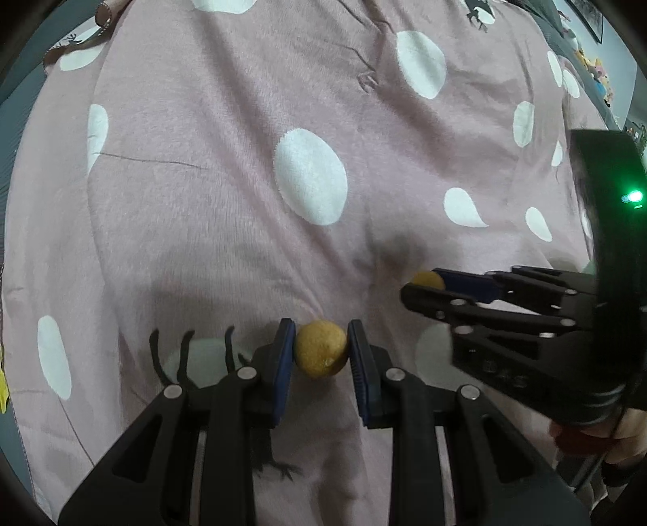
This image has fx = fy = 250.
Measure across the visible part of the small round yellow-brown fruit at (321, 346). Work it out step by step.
Physical size ≈ 2.6 cm
Edge pixels: (321, 319), (321, 378)
Apparent size = 378 - 319 = 59 px
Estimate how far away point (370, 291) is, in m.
0.194
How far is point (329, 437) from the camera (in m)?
0.109
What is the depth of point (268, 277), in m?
0.147
